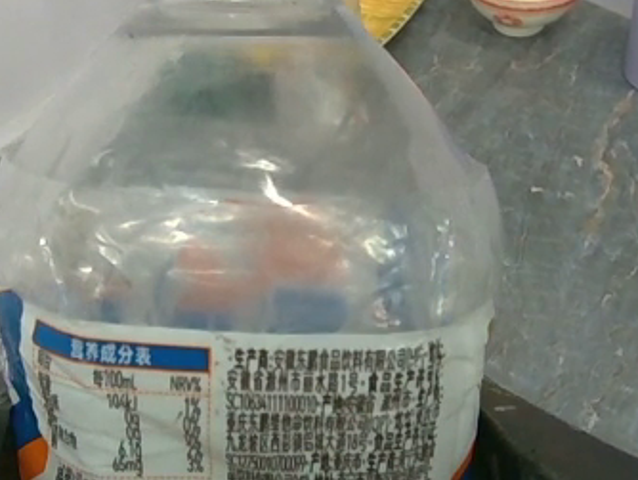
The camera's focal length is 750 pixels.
In camera coordinates, the point at x=272, y=249 has a depth of 77mm.
In camera coordinates, the blue-white label located at x=239, y=423 has a depth of 78mm.
In camera coordinates, the point at x=560, y=362 has a depth of 507mm.
